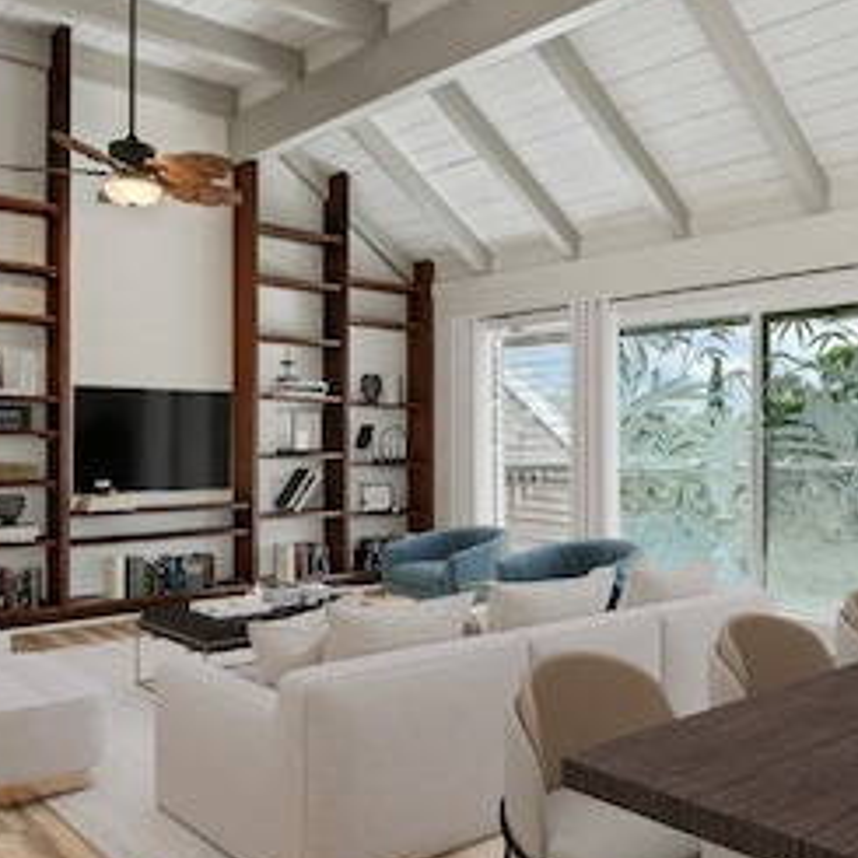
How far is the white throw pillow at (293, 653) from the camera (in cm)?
285.7
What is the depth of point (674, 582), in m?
3.801
